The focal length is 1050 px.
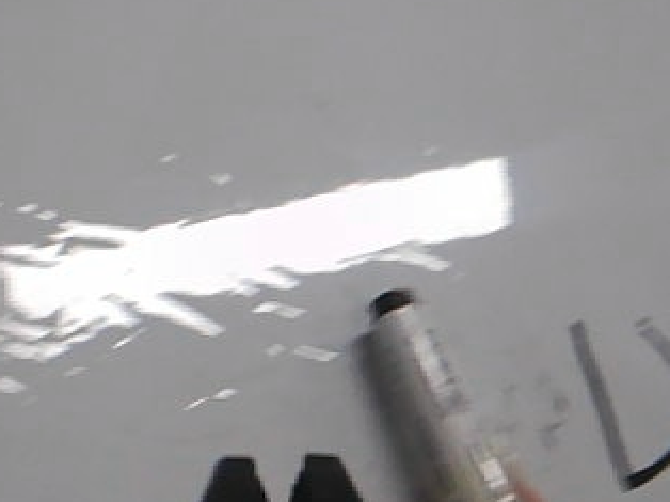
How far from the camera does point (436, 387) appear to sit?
0.939 ft

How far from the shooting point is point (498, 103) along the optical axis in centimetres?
35.8

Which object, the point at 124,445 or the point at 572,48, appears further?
the point at 572,48

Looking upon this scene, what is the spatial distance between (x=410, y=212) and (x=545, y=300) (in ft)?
0.160

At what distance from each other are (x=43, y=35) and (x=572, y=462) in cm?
20.4

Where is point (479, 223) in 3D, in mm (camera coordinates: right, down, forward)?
(45, -9, 334)

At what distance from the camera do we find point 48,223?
0.296 metres

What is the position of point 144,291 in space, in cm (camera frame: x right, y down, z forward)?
(-5.4, 1.1, 29.4)

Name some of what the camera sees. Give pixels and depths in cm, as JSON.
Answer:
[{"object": "marker", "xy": [474, 498], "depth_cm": 27.1}]

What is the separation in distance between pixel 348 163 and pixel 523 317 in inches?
2.82

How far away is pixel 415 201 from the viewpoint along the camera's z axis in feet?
1.086

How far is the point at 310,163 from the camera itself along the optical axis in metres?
0.328

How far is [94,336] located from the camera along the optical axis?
0.935 ft

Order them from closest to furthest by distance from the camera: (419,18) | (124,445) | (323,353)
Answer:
(124,445) → (323,353) → (419,18)

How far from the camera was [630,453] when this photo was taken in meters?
0.310

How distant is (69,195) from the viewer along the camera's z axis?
0.302 meters

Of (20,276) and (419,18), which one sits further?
(419,18)

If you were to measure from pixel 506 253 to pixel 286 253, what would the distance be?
0.231 feet
